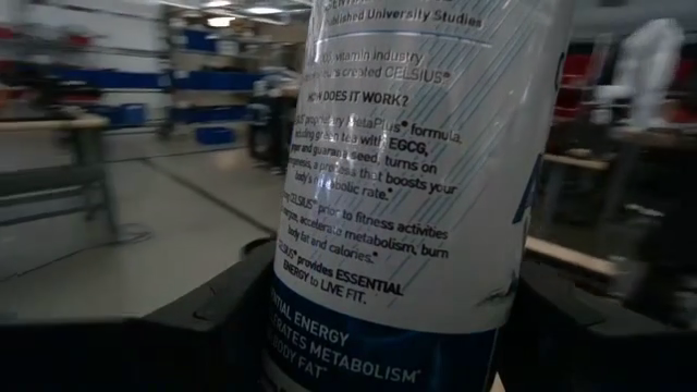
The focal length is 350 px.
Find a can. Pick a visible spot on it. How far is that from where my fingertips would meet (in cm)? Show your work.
Where the fingertips would meet: pixel (383, 261), depth ~ 11.0 cm
Can: pixel (403, 186), depth ~ 6.4 cm
Ahead = object depth - fingertip depth = 6.4 - 11.0 = -4.6 cm
Right of the fingertips ~ -0.1 cm
Down from the fingertips ~ -2.1 cm
Straight-line distance = sqrt(ahead**2 + right**2 + down**2) = sqrt((-4.6)**2 + (-0.1)**2 + (-2.1)**2) = 5.1 cm
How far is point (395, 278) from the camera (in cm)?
6.4
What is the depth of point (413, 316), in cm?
6.4
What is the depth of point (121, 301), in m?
1.828
